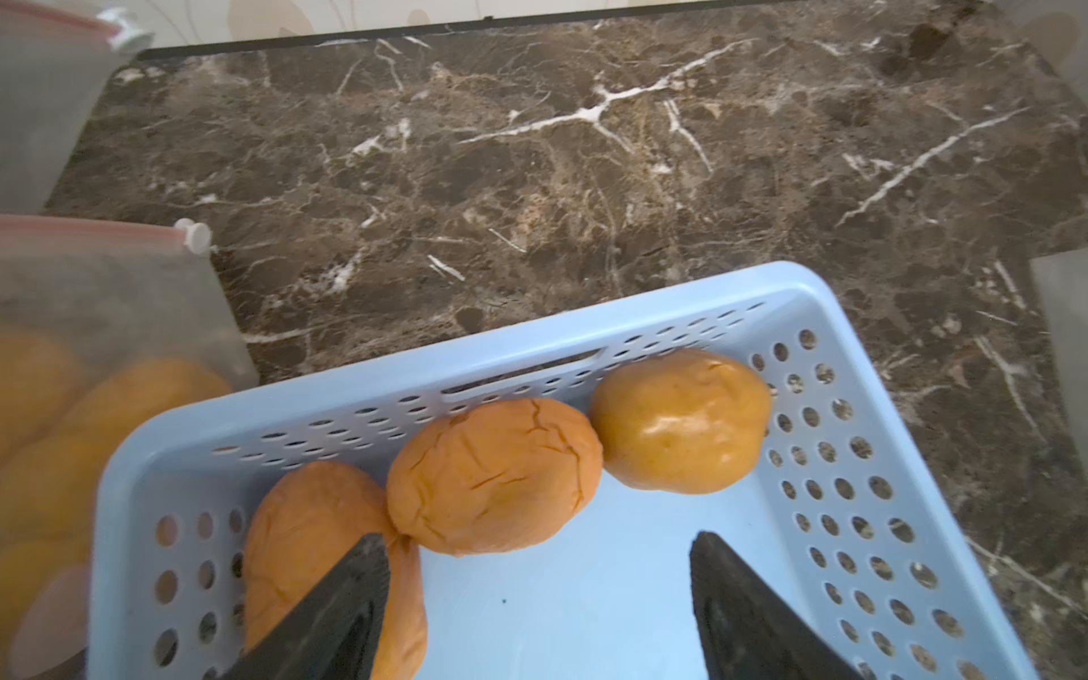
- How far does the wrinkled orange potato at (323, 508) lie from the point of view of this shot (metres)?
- 0.140 metres or so.
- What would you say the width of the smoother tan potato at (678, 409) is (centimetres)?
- About 7.5 centimetres.
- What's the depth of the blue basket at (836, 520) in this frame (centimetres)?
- It's about 16.2 centimetres away.
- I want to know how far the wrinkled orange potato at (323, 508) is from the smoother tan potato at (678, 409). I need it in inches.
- Around 5.5 inches.
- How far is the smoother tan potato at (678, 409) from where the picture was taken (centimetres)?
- Around 15.7 centimetres.
